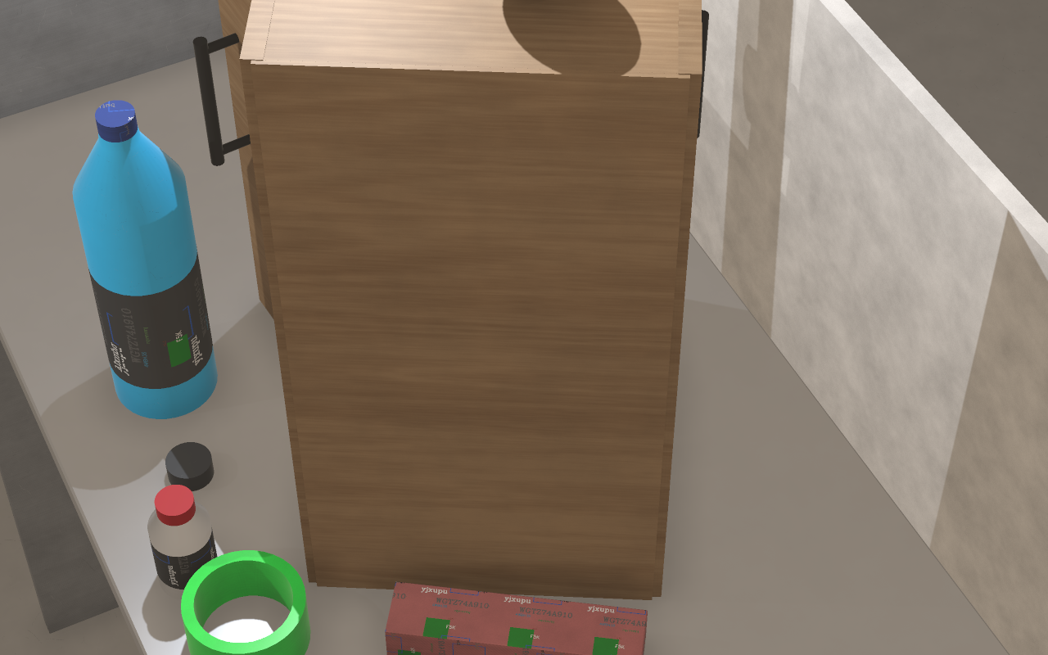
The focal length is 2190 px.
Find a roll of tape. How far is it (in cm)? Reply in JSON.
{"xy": [243, 582], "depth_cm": 172.0}
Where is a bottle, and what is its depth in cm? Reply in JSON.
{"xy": [179, 538], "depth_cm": 167.7}
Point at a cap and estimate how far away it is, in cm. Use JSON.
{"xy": [190, 466], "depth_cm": 179.7}
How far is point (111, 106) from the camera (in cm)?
165.6
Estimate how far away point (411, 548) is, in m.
1.695
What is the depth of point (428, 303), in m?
1.481
